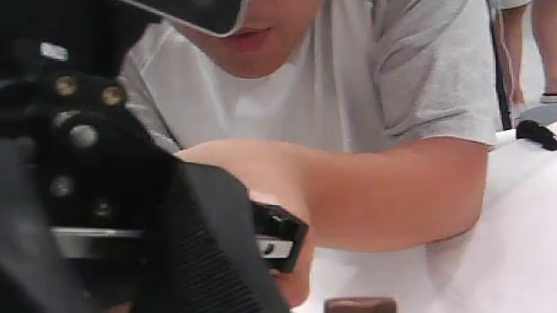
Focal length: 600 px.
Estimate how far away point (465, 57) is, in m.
0.532
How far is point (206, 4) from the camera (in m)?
0.189
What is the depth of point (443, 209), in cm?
50.6
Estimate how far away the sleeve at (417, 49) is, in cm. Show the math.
Actual size ≈ 10.6 cm
Edges: (376, 49), (492, 49)
Size in the image = 492 - 376 = 116 px
Distance = focal length × actual size / size in the image = 600 × 10.6 / 116 = 54.8 cm
